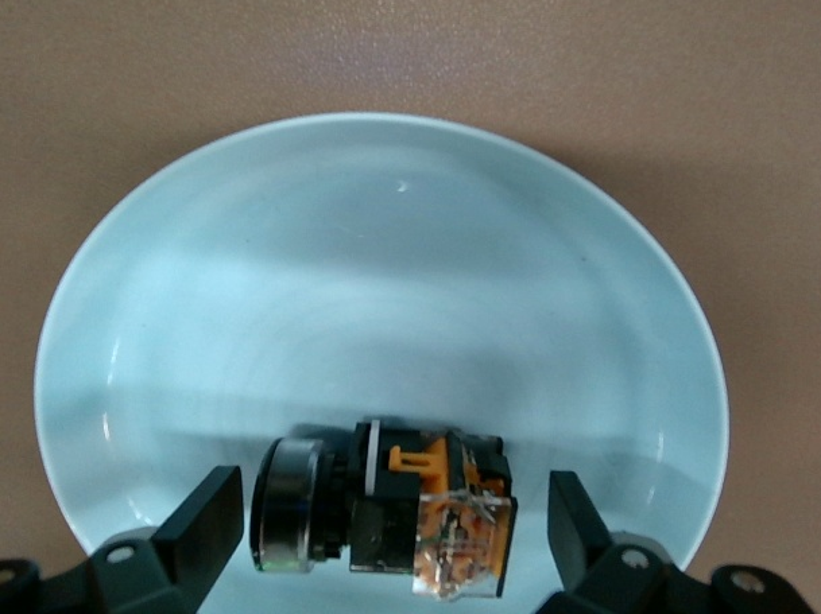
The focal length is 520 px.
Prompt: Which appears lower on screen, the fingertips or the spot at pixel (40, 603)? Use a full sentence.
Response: The spot at pixel (40, 603) is lower in the image.

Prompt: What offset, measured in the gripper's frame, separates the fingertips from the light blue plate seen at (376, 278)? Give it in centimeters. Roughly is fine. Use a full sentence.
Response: The move that takes the tool tip to the light blue plate seen at (376, 278), in its own frame, is 1 centimetre to the left, 7 centimetres up and 1 centimetre back.

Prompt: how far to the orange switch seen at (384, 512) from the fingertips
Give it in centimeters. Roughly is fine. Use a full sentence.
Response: The straight-line distance between the gripper tips and the orange switch seen at (384, 512) is 4 centimetres.

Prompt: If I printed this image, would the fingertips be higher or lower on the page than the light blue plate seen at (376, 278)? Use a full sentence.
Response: The fingertips are lower in the image.

